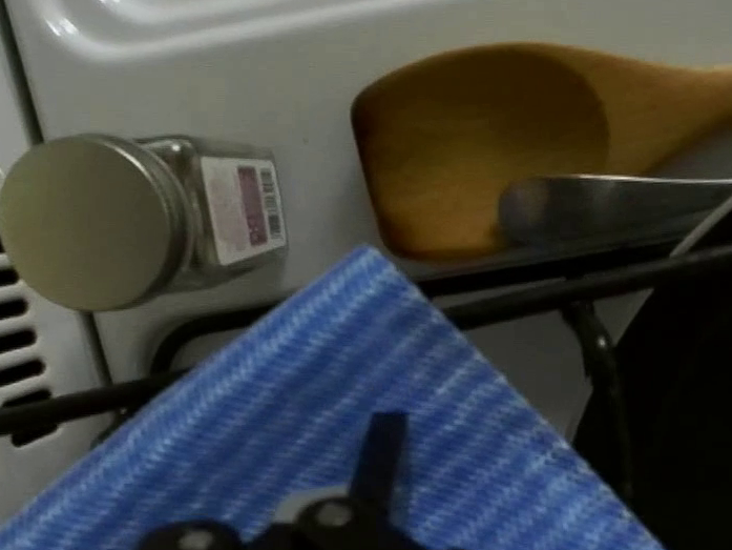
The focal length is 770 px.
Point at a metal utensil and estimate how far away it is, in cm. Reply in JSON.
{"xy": [579, 209], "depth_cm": 26.5}
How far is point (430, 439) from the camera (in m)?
0.160
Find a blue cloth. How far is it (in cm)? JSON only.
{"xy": [247, 435], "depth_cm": 15.2}
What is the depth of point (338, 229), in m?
0.286
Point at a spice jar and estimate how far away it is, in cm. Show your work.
Pixel: (140, 220)
Endpoints: (130, 140), (150, 296)
Size in pixels = √((150 - 130)² + (296 - 140)²) = 157 px
Physical size ≈ 3.8 cm
Distance = focal length · physical size / size in pixels = 770 · 3.8 / 157 = 18.6 cm
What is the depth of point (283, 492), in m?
0.156
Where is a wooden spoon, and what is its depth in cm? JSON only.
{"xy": [495, 115], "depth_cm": 26.4}
